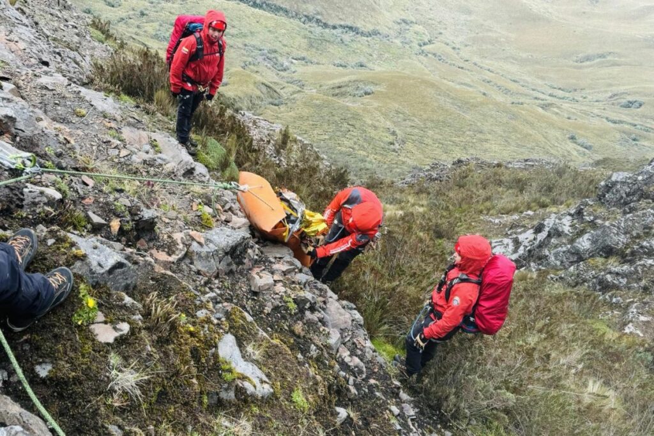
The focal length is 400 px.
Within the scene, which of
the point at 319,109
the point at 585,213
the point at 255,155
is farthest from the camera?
the point at 319,109

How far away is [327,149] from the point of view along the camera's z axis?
64.5ft

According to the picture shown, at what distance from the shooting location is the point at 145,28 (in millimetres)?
38312

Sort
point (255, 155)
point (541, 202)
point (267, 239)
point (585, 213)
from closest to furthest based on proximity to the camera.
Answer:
1. point (267, 239)
2. point (255, 155)
3. point (585, 213)
4. point (541, 202)

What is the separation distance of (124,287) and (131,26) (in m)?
43.8

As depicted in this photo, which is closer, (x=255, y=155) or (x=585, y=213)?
(x=255, y=155)

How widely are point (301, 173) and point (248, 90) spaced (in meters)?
20.3

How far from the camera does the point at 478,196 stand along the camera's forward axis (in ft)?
47.0

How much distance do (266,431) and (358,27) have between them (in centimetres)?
7903

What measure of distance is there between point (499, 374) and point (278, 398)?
2604mm

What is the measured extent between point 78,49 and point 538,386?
28.0 feet

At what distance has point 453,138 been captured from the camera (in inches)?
1102

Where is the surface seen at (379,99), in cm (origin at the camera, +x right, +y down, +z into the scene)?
(426, -956, 3238)

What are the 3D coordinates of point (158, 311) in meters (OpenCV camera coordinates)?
(-0.99, 0.55, 2.35)

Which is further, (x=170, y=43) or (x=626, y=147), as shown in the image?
(x=626, y=147)

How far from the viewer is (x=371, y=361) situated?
3.86m

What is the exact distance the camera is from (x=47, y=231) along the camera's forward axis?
96.7 inches

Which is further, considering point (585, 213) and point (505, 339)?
point (585, 213)

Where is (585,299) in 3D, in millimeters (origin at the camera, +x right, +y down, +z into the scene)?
(5061, 1589, 7840)

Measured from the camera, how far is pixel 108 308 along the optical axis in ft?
7.38

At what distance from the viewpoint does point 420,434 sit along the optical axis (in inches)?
136

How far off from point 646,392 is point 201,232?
227 inches

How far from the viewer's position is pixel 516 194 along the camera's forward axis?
14812 mm
